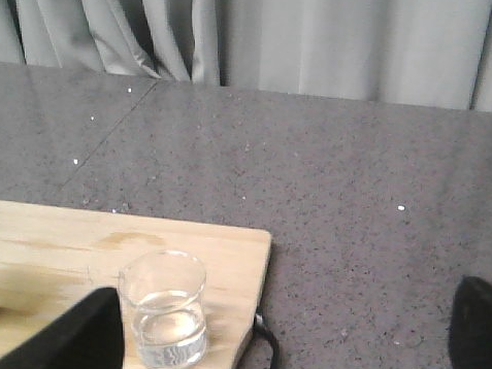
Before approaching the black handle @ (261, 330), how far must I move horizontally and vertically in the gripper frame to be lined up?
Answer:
Left by 0.7 in, down by 5.8 in
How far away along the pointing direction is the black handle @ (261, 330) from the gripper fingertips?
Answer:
7.6 in
